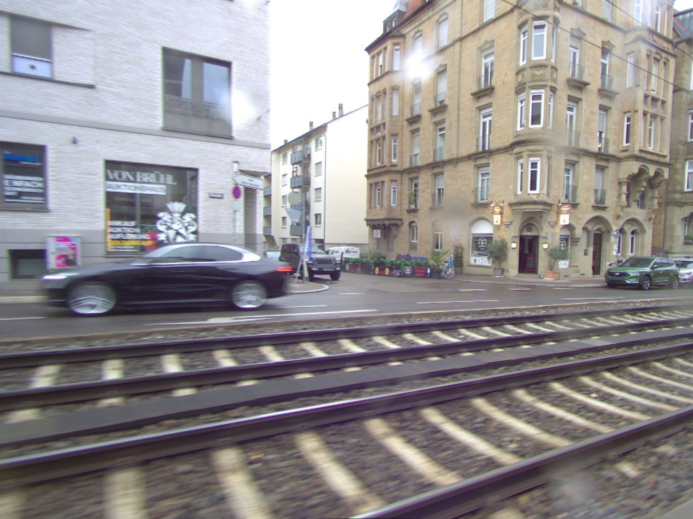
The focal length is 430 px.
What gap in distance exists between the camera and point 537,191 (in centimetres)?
2264

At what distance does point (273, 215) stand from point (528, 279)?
4378 centimetres

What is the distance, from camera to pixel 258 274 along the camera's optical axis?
32.1 feet

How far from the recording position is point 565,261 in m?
25.2

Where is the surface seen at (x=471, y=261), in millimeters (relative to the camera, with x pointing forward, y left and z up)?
(26910, -8015, -99)

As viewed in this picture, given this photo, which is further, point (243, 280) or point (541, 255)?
point (541, 255)

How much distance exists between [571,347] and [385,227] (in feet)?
98.3

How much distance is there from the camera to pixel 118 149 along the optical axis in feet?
44.5

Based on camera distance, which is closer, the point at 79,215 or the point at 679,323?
the point at 679,323

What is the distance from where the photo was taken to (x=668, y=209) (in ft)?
99.4

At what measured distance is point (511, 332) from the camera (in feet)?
26.3

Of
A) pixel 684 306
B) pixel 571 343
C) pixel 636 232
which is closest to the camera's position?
pixel 571 343

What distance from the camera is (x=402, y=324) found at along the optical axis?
25.5ft

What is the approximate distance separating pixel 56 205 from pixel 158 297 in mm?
6365

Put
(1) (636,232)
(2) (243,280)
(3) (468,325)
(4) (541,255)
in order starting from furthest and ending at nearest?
(1) (636,232), (4) (541,255), (2) (243,280), (3) (468,325)

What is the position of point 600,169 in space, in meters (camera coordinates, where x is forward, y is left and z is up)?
(25.96, -15.97, 5.46)

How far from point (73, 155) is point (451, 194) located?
21.6m

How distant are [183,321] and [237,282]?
7.10 feet

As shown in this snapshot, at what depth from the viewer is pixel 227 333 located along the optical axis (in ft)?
22.6

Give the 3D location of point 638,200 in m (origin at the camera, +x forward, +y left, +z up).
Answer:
(28.40, -20.16, 3.93)

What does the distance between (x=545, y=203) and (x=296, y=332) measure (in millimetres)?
20670

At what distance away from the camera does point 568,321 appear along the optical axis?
939 centimetres
